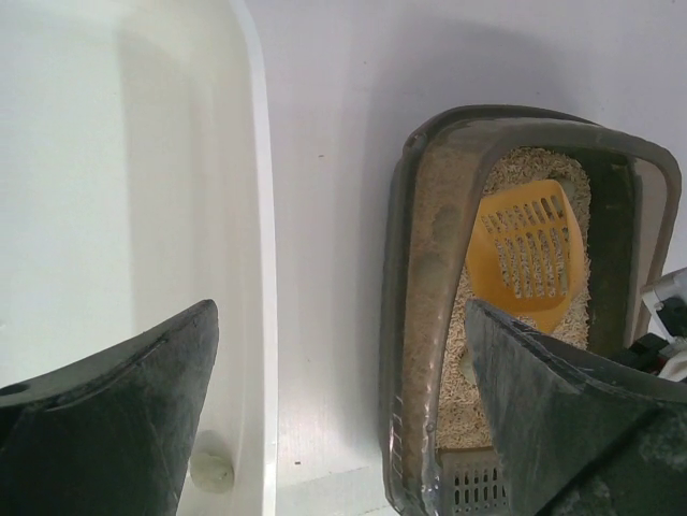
the spot at column 129, row 326 distance from viewpoint: 30.3 cm
the spot at column 262, row 291 distance from lens: 24.7 cm
the spot at column 284, row 471 depth estimate: 36.1 cm
camera depth of the spot at column 669, row 82: 48.2 cm
the spot at column 414, row 391 observed depth: 31.1 cm
further back: the spot at column 580, row 103 or the spot at column 552, row 354: the spot at column 580, row 103
line length the spot at column 262, row 291 to the spot at column 129, row 326: 12.6 cm
